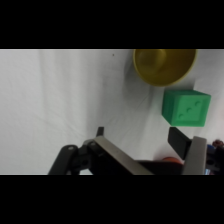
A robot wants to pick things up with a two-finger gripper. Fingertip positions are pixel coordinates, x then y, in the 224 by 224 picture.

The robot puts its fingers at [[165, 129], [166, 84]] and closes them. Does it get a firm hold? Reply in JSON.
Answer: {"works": false, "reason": "blocked"}

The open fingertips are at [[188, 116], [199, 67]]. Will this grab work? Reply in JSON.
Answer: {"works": false, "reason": "finger_hits_object"}

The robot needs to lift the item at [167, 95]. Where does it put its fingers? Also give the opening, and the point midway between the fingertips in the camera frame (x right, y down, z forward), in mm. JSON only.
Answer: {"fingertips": [[164, 123], [200, 88]], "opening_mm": 89, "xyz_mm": [131, -13, 230]}

